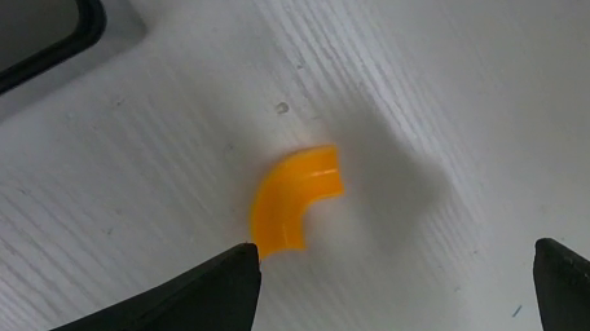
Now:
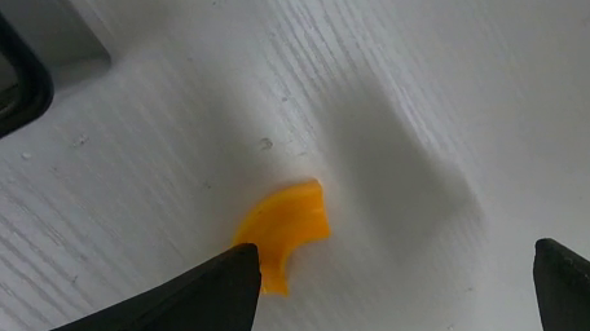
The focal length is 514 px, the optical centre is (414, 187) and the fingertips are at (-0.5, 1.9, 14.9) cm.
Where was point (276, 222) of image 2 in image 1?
[293, 182]
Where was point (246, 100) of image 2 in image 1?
[265, 67]
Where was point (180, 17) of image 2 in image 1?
out of view
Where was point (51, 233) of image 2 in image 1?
[89, 186]
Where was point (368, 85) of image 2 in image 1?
[375, 59]
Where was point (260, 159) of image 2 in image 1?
[277, 122]
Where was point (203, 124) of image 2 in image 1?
[226, 89]
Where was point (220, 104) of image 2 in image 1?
[242, 70]
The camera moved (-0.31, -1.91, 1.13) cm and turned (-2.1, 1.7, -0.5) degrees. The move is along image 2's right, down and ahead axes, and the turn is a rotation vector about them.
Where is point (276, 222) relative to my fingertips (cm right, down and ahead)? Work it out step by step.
Match in image 1: (293, 182)
Lens distortion: small
Corrected for the turn = (293, 182) rotated by (2.1, -1.7, 0.5) degrees = (277, 162)
Parallax in y = 162 - 222 = -60 px
Pixels from centre = 162 - 187 = -25 px
Depth = (focal length × move down - pixels from centre × move ahead) / parallax = (514 × (-1.91) - (-25) × 1.13) / (-60) = (-981.74 - (-28.25)) / (-60) = -953.49 / (-60) = 15.9 cm
Right of the camera = (x - centre x) × depth / focal length = (276 - 414) × 15.9 / 514 = -4.3 cm
Down from the camera = (y - centre y) × depth / focal length = (222 - 187) × 15.9 / 514 = 1.1 cm
From the fingertips = (right, down, depth) - fingertips = (-4.3, 1.1, 15.9) - (-0.5, 1.9, 14.9) = (-3.8, -0.8, 1.0) cm
Between the fingers? maybe
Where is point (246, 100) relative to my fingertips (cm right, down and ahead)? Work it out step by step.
Match in image 1: (265, 67)
Lens distortion: small
Corrected for the turn = (265, 67) rotated by (2.1, -1.7, 0.5) degrees = (248, 44)
Parallax in y = 44 - 100 = -56 px
Pixels from centre = 44 - 187 = -143 px
Depth = (focal length × move down - pixels from centre × move ahead) / parallax = (514 × (-1.91) - (-143) × 1.13) / (-56) = (-981.74 - (-161.59)) / (-56) = -820.15 / (-56) = 14.6 cm
Right of the camera = (x - centre x) × depth / focal length = (246 - 414) × 14.6 / 514 = -4.8 cm
Down from the camera = (y - centre y) × depth / focal length = (100 - 187) × 14.6 / 514 = -2.5 cm
From the fingertips = (right, down, depth) - fingertips = (-4.8, -2.5, 14.6) - (-0.5, 1.9, 14.9) = (-4.3, -4.4, -0.3) cm
Between the fingers? no
